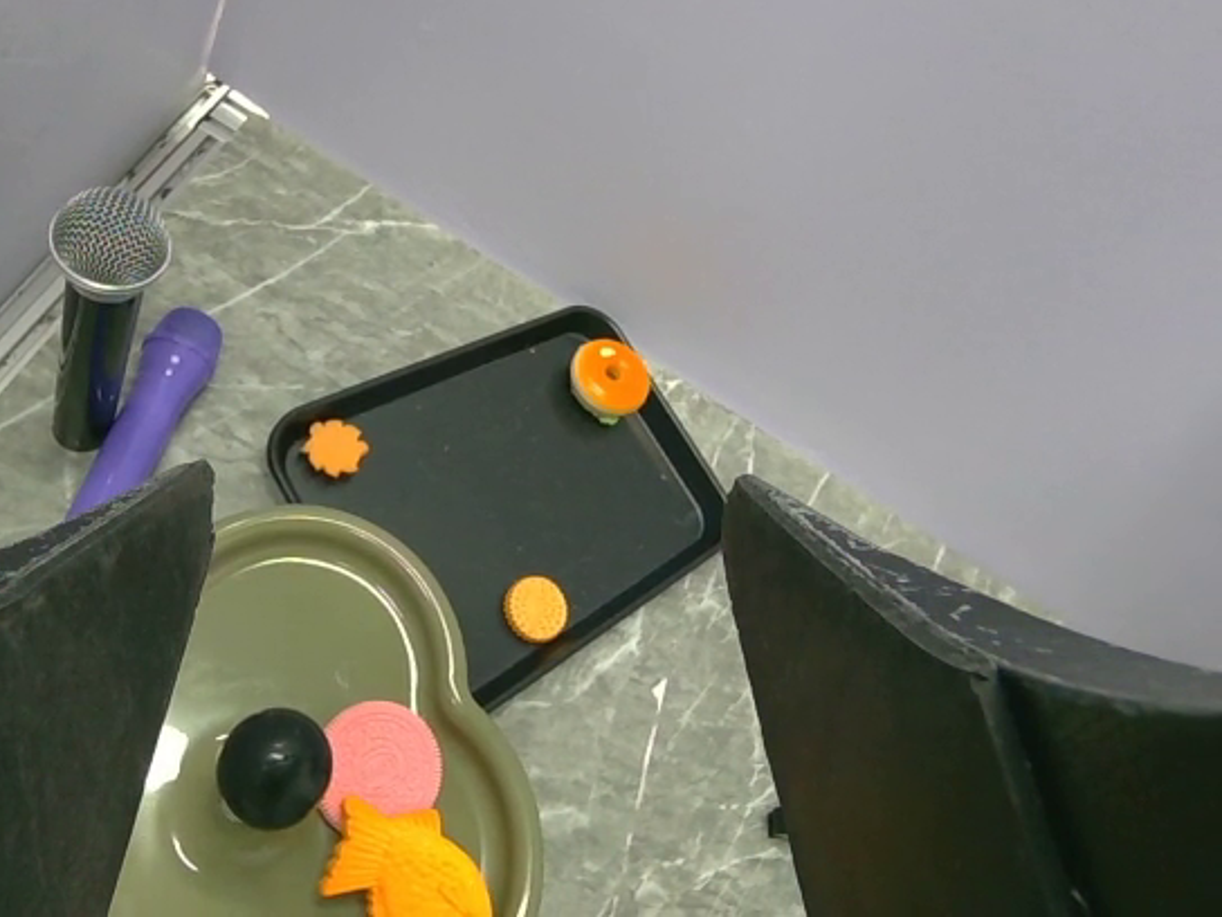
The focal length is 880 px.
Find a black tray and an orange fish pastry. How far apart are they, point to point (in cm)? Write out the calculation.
Black tray: at (490, 473), depth ≈ 68.0 cm
Orange fish pastry: at (396, 859), depth ≈ 27.0 cm
Offset in the image plane ≈ 8.2 cm
Depth offset = 68.0 - 27.0 = 41.0 cm
Total distance = √(offset in the image plane² + depth offset²) = √(8.2² + 41.0²) = 41.8 cm
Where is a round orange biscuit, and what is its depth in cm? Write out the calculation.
Position in the image: (535, 603)
Edges: (535, 576), (535, 641)
Apparent size = 641 - 576 = 65 px
Actual size ≈ 4.6 cm
Distance = focal length × actual size / apparent size = 880 × 4.6 / 65 = 62.3 cm
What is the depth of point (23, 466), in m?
0.534
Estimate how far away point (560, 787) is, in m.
0.592
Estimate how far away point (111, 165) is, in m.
0.647
